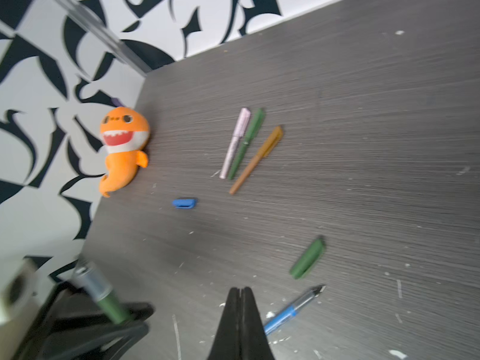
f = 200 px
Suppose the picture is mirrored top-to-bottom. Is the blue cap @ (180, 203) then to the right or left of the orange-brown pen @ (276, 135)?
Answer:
left
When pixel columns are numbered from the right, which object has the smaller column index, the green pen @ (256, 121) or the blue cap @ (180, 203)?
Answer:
the green pen
